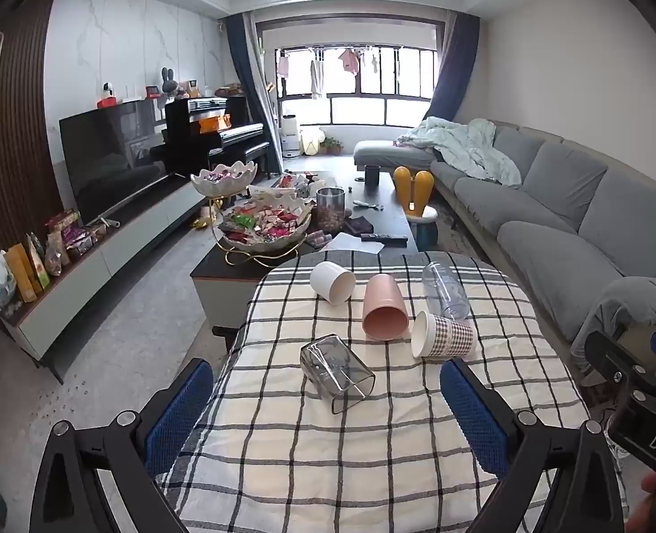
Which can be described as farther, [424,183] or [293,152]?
[293,152]

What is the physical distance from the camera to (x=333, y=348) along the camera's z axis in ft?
1.168

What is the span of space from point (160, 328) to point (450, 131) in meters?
2.852

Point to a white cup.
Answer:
[332,282]

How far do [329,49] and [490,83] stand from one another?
239.9cm

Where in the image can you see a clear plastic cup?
(446, 289)

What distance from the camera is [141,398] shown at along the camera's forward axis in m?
0.795

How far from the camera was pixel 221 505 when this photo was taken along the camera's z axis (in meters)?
0.205

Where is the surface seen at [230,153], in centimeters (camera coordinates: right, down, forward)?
(-98.3, -116.6, 252.1)

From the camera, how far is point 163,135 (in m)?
1.994

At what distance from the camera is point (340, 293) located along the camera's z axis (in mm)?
500

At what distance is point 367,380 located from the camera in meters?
0.367

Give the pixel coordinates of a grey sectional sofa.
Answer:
(576, 211)

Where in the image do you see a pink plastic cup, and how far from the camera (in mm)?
[384,308], 437 mm

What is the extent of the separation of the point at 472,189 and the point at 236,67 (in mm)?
3114

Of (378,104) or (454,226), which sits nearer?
(454,226)

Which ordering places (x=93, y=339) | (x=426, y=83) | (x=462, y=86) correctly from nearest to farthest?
(x=93, y=339), (x=462, y=86), (x=426, y=83)

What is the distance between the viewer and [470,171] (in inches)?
69.12

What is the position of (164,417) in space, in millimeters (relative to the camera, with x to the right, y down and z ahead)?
(-48, 44, 61)

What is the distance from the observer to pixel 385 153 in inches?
95.28

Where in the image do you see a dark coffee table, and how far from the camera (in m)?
(397, 211), 1.163 m

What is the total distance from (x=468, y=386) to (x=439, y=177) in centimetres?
227.8
